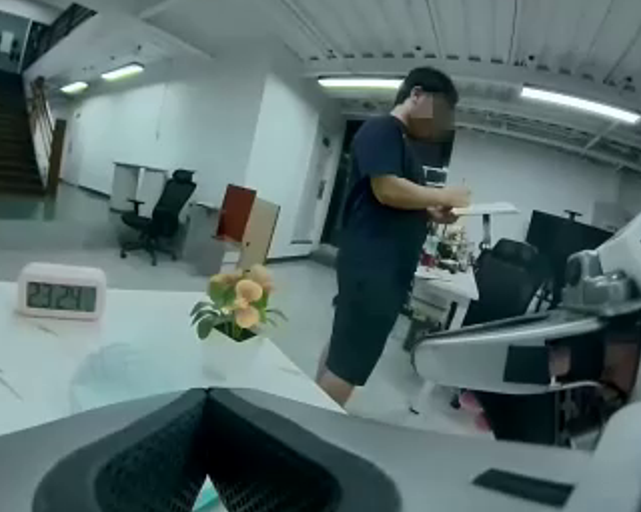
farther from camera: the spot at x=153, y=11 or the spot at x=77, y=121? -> The spot at x=77, y=121.
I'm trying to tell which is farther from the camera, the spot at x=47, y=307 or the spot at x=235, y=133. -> The spot at x=235, y=133.
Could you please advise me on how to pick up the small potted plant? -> Grip it gently by the pot, keeping it upright and avoiding the flowers and leaves.
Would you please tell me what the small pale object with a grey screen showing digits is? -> A digital clock.
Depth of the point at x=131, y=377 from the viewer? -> 0.8 feet.
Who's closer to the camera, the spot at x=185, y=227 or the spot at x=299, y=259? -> The spot at x=185, y=227.
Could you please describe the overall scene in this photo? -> This is an indoor workspace with white walls, ceiling lights and a staircase off to one side. A person in dark clothing stands near the middle, holding something flat and pale, with desks and office chairs around the room. A light-coloured table and the dark jaws of a gripper are in the foreground.
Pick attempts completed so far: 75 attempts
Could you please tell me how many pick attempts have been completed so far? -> So far, 75 attempts have been completed.
